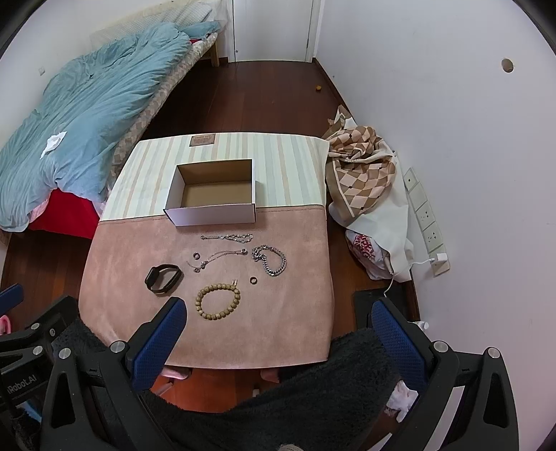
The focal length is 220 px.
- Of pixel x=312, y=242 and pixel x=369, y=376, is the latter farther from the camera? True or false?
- false
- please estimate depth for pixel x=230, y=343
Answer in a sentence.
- The depth is 33.7 cm.
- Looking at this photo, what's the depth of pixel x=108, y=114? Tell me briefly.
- Depth: 48.3 cm.
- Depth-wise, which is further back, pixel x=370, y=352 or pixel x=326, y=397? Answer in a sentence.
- I'd go with pixel x=370, y=352.
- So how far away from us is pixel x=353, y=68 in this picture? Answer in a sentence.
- I'd estimate 113.6 cm.
